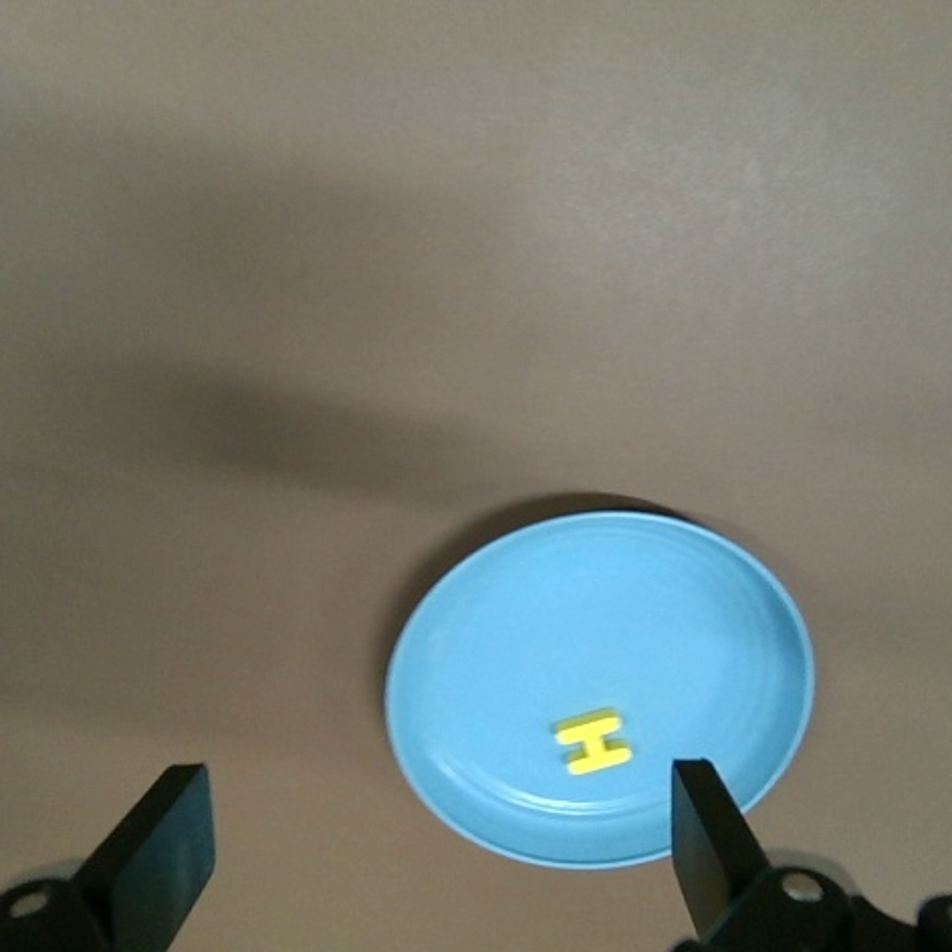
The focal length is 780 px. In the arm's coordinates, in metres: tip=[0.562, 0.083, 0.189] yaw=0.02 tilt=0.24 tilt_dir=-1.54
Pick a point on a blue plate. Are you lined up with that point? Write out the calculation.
Blue plate: pixel (604, 646)
Where the gripper would land: (463, 472)
Offset right in the image: about 0.065 m
Offset up in the image: about -0.087 m
Image right, in the arm's axes = (cos(yaw), sin(yaw)) = (cos(0.02), sin(0.02)) = (1.000, 0.020)
Image up, in the arm's axes = (-sin(yaw), cos(yaw)) = (-0.020, 1.000)
Move = offset right * image right + offset up * image up = 0.065 * (1.000, 0.020) + (-0.087) * (-0.020, 1.000) = (0.067, -0.086) m
New position = tip + move = (0.562, 0.083) + (0.067, -0.086) = (0.629, -0.003) m
Length of the move = sqrt(0.067^2 + (-0.086)^2) = 0.109 m
Lined up (within 0.02 m)? 0.109 >= 0.02, so no
